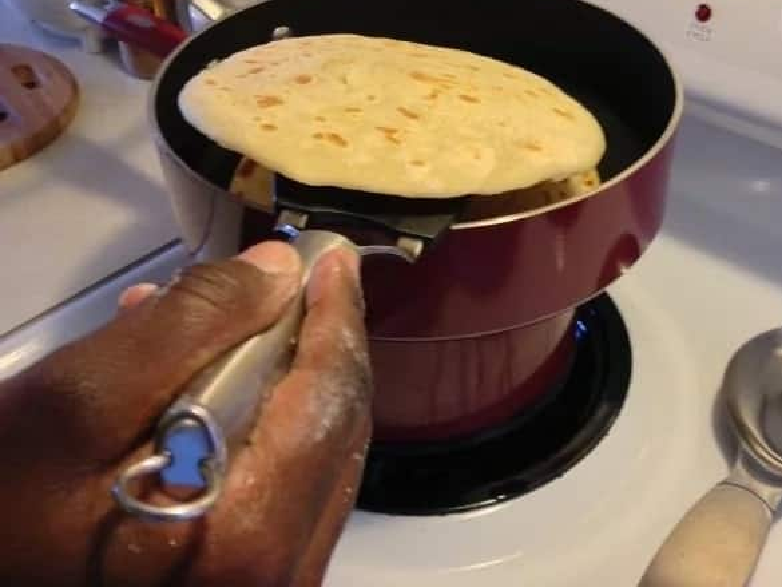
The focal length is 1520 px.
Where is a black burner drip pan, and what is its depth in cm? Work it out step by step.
Position in the image: (517, 441)
Edges: (370, 511), (630, 361)
Apparent size = √((630 - 370)² + (511 - 361)²) = 300 px
True size ≈ 14.1 cm
Depth = focal length · true size / apparent size = 1520 · 14.1 / 300 = 71.4 cm
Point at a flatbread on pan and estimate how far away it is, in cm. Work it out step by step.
Position in the image: (392, 118)
Edges: (179, 94), (604, 142)
Apparent size = √((604 - 179)² + (142 - 94)²) = 428 px
True size ≈ 18.3 cm
Depth = focal length · true size / apparent size = 1520 · 18.3 / 428 = 65.0 cm
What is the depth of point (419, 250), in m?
0.593
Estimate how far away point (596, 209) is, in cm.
63.4
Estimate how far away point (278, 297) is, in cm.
54.3
